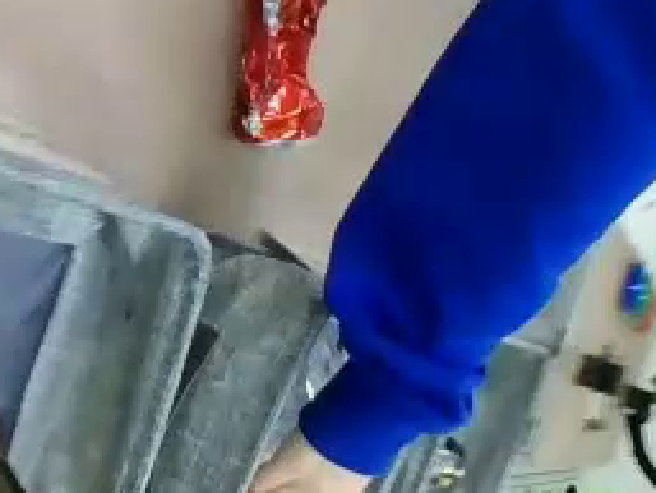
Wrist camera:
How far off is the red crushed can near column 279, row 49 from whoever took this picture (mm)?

Maybe 566 millimeters.

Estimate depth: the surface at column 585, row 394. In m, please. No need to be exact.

Close to 2.33 meters.

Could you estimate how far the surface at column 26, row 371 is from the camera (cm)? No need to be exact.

The surface at column 26, row 371 sits about 49 centimeters away.

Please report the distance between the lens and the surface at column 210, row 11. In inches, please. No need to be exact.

About 22 inches.

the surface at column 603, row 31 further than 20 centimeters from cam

Yes

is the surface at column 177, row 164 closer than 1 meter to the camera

Yes

